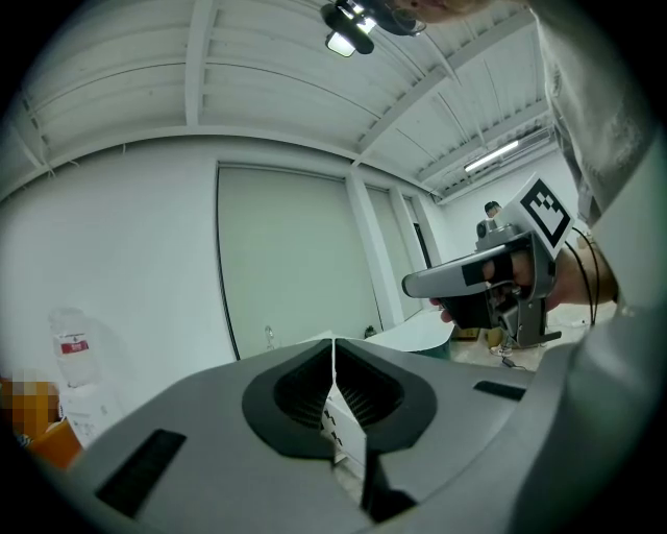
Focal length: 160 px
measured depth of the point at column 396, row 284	2124 mm.
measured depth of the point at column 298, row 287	1364 mm.
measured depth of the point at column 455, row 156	2088 mm.
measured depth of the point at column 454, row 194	3284 mm.
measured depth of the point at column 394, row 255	2260 mm.
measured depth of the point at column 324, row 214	1733 mm.
